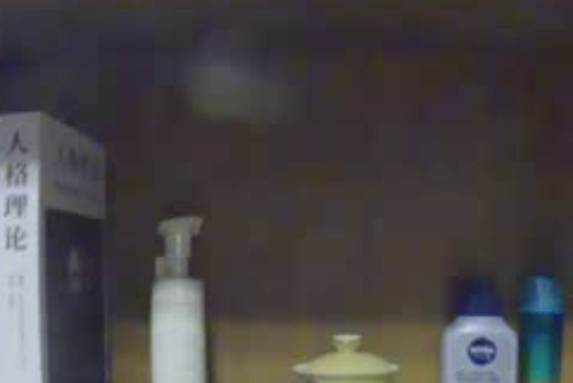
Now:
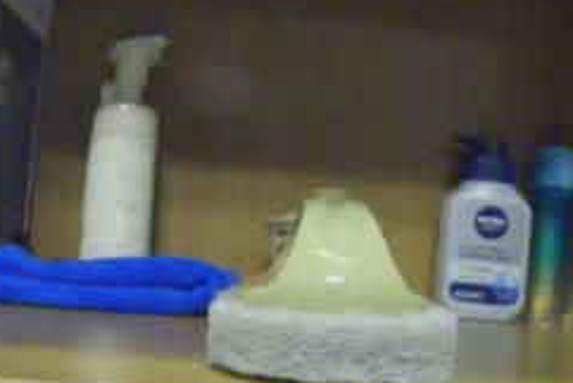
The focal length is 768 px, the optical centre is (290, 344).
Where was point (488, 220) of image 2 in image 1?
[479, 349]
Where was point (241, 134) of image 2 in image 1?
[278, 268]
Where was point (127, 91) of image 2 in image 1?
[176, 265]
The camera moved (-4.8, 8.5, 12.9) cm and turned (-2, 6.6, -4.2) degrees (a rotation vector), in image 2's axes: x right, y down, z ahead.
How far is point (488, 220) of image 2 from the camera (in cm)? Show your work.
Match in image 1: (479, 349)
Lens distortion: too large to triangulate
Depth by eye ≈ 49.5 cm
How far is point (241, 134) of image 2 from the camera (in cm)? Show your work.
Match in image 1: (278, 268)
Lens distortion: too large to triangulate
Depth by eye ≈ 51.6 cm
